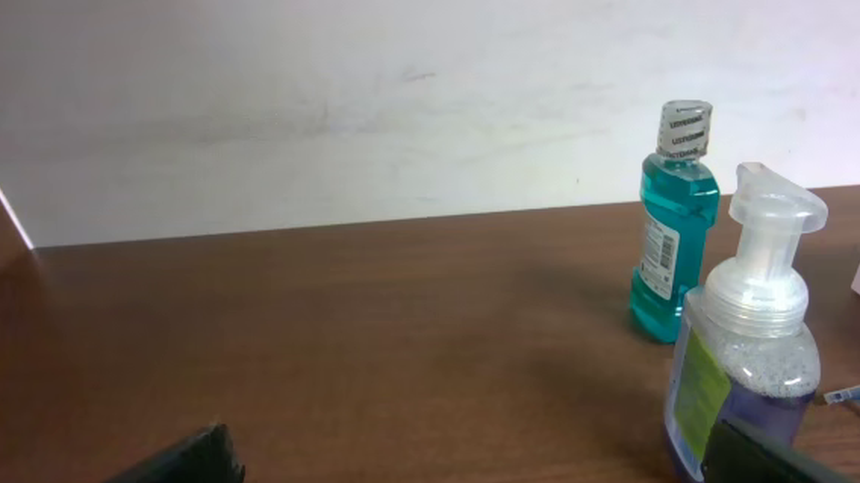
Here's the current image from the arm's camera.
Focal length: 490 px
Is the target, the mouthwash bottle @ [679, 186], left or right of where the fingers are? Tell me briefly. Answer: Hmm, right.
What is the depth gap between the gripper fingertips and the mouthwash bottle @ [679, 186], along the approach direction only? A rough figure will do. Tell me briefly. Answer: Roughly 0.25 m.
